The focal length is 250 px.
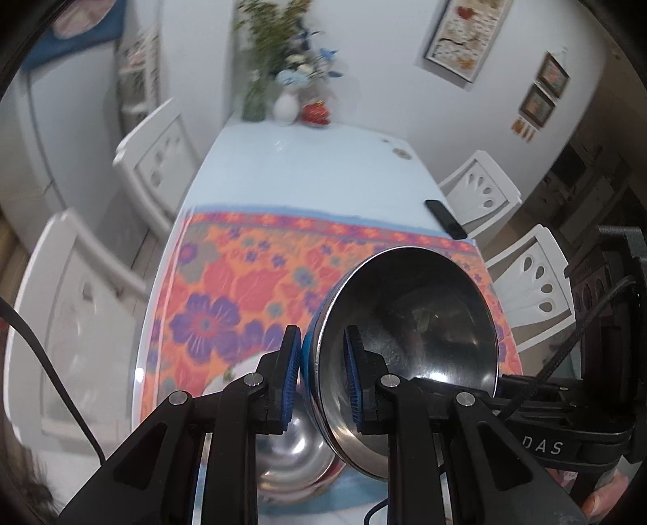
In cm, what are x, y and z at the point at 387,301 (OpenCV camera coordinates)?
(4.3, 2.0, 15.3)

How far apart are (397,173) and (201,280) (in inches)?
27.18

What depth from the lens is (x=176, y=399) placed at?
0.064m

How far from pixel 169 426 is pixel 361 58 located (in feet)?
3.512

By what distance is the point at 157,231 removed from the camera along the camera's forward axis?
1.624ft

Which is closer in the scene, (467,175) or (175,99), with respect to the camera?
(175,99)

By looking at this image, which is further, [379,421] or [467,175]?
[467,175]

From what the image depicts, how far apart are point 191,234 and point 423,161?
1122 mm

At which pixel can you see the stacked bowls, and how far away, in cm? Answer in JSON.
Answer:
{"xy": [297, 456], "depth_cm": 19.7}

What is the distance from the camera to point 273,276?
0.425 meters

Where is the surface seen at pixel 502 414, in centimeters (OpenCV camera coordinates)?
(8.2, 6.5, 7.5)

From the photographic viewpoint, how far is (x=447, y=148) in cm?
102.7

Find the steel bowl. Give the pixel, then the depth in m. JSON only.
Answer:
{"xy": [409, 331], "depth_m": 0.154}

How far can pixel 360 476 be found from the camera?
262 mm

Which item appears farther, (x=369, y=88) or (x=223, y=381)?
(x=369, y=88)

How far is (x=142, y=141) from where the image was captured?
15.40 inches

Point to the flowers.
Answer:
[279,45]

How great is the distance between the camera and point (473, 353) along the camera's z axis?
127 mm

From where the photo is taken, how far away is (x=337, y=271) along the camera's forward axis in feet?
1.518

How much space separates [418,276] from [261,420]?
11.7 centimetres
